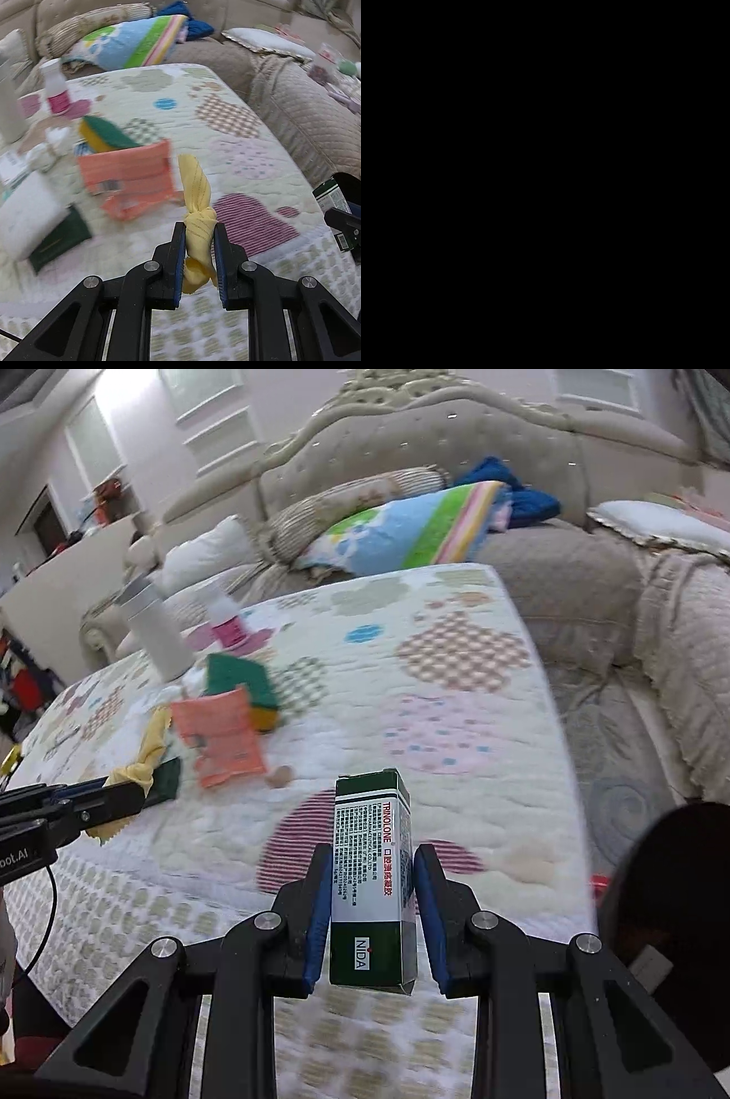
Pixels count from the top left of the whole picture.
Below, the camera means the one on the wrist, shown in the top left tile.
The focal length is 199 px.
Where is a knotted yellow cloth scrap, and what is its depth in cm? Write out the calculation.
Position in the image: (197, 203)
Edge pixels: (184, 224), (216, 223)
Size in the image = sqrt((216 - 184)^2 + (224 - 223)^2) = 32 px
True size: about 1.9 cm
Distance from the camera = focal length * true size / size in the image = 199 * 1.9 / 32 = 11.8 cm
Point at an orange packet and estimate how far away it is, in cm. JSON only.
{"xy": [128, 177], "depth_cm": 19.4}
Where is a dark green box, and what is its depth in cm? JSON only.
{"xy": [57, 244], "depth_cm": 16.5}
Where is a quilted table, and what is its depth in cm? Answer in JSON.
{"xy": [234, 132], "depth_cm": 32.6}
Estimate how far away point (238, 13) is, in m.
1.20
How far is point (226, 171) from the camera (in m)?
0.27
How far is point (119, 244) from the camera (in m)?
0.19
